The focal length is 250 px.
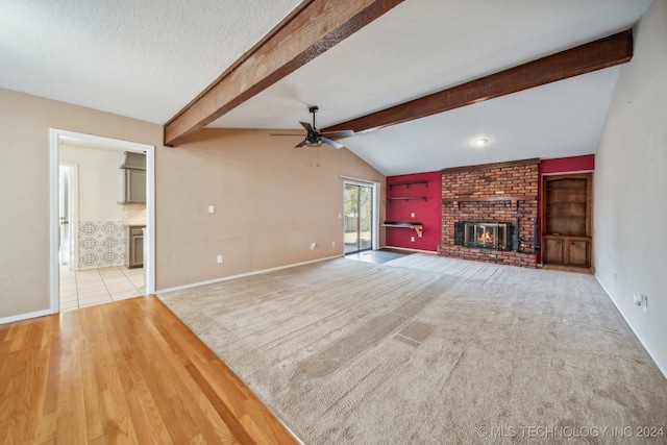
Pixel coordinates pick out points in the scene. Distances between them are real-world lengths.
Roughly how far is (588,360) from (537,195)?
467cm

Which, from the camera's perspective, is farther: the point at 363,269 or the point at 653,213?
the point at 363,269

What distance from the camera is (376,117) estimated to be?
4.50 metres

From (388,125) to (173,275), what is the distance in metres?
4.26

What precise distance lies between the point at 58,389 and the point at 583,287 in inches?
246

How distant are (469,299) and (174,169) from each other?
4668 mm

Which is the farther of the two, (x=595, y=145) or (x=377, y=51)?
(x=595, y=145)

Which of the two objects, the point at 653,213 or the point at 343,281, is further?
the point at 343,281

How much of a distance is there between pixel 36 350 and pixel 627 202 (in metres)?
5.92

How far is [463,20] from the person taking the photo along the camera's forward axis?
208 cm

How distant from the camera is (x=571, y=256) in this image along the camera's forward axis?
5.47 m

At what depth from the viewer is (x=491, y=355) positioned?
6.91 feet

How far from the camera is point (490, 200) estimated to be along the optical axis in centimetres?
623

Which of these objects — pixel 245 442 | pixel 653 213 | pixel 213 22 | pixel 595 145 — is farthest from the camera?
pixel 595 145

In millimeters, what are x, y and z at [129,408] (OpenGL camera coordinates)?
(-1256, -1143, -1555)

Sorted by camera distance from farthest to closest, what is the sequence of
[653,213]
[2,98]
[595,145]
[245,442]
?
[595,145] > [2,98] > [653,213] > [245,442]

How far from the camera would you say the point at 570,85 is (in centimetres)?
345

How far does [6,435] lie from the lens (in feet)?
4.43

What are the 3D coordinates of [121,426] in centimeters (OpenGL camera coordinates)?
(-119, -115, -142)

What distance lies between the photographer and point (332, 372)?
1886mm

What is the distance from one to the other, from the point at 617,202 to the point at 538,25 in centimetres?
246

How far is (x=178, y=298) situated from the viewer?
345 cm

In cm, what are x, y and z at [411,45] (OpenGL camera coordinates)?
(73, 167, -237)
